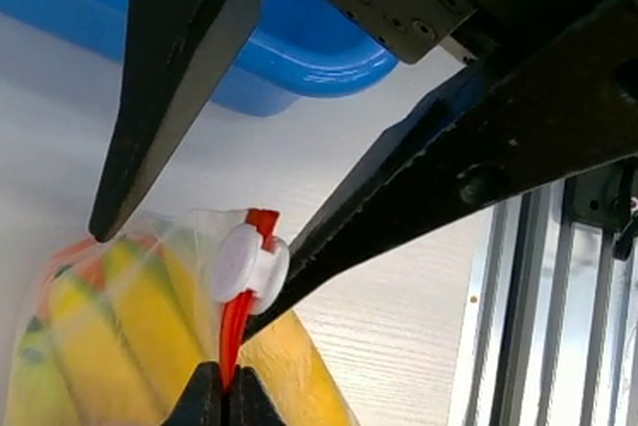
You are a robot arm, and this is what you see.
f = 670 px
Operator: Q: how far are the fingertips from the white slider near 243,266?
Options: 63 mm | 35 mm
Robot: 35 mm
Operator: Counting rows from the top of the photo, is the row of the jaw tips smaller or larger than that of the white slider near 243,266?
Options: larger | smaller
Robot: larger
